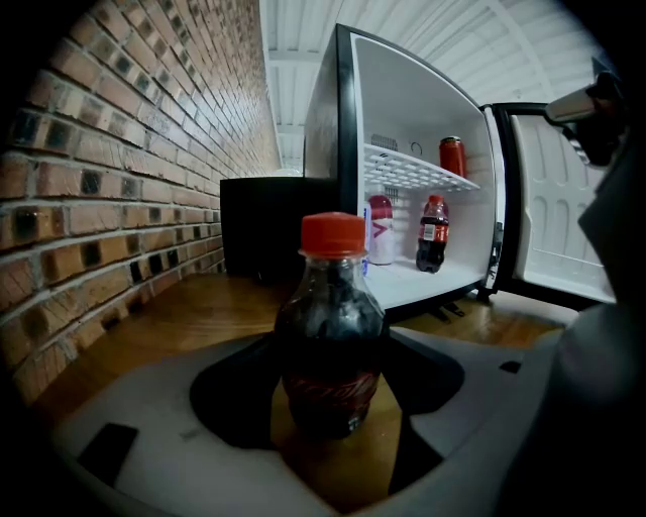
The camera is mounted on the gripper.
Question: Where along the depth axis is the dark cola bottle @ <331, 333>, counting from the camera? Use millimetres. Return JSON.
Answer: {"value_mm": 76}

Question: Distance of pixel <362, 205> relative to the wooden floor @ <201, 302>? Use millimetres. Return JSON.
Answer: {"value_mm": 351}

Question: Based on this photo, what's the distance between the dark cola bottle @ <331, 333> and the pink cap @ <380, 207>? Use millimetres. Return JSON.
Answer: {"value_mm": 304}

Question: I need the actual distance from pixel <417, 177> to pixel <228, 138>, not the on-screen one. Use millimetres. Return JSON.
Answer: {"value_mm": 883}

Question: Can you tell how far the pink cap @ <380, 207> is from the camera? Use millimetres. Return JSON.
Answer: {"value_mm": 314}

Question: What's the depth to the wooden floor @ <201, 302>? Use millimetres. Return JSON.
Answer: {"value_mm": 260}

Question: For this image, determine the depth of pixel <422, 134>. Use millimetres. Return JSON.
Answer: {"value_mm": 343}

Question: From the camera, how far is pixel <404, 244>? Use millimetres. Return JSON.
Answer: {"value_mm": 415}

